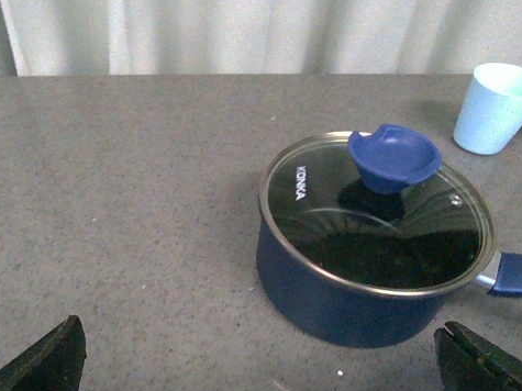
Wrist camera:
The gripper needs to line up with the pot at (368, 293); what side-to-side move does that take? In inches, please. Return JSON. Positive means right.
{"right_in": 3.3}
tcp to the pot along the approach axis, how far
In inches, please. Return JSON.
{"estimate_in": 5.4}
